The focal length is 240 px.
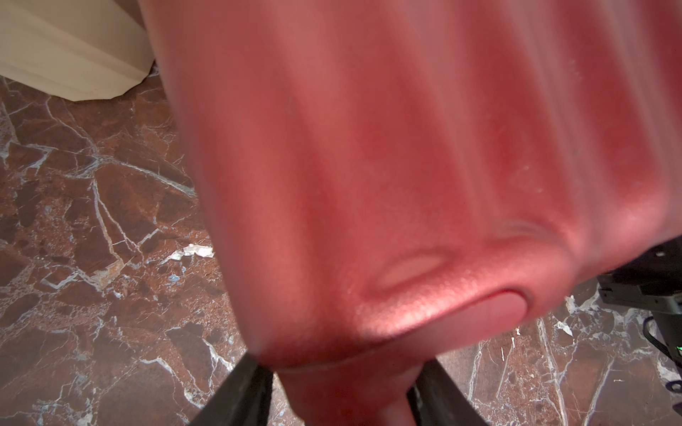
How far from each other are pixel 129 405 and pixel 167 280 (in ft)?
0.402

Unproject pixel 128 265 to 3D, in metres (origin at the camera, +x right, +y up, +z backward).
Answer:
(-0.231, -0.055, -0.261)

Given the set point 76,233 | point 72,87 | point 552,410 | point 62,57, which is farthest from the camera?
point 552,410

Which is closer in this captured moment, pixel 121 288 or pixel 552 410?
pixel 121 288

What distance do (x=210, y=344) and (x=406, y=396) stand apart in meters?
0.262

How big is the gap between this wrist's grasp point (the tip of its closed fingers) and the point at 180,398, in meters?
0.271

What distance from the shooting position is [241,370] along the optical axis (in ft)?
0.245

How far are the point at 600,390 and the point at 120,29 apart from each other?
2.257 ft

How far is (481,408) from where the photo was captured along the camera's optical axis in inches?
11.90

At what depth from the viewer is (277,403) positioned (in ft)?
0.881

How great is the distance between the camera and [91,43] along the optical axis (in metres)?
0.204

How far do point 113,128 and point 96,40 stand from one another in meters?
0.097

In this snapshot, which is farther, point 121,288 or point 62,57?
point 121,288

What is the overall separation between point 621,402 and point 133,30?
72.6 cm

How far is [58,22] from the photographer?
17.7 centimetres

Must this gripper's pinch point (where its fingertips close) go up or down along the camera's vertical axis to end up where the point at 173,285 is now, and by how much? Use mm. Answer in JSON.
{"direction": "down", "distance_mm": 26}

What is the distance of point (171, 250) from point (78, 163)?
13.6cm

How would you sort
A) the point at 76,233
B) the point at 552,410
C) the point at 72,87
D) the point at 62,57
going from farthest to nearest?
the point at 552,410 → the point at 76,233 → the point at 72,87 → the point at 62,57

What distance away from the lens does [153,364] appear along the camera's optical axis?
0.255 metres

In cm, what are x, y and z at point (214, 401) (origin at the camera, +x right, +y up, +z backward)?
(-3.3, -4.8, -6.4)

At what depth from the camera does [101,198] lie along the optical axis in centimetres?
26.4

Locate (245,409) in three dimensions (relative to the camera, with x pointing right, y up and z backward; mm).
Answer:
(-27, -53, -68)

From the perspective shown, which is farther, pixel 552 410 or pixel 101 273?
pixel 552 410

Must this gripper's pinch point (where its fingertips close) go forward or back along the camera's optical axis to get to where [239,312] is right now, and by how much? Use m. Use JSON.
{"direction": "back", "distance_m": 0.024}

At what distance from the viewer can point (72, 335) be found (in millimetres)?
247

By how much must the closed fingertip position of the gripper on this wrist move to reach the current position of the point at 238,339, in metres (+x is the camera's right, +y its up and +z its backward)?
(-0.114, -0.084, -0.174)

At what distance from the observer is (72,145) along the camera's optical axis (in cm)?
26.4
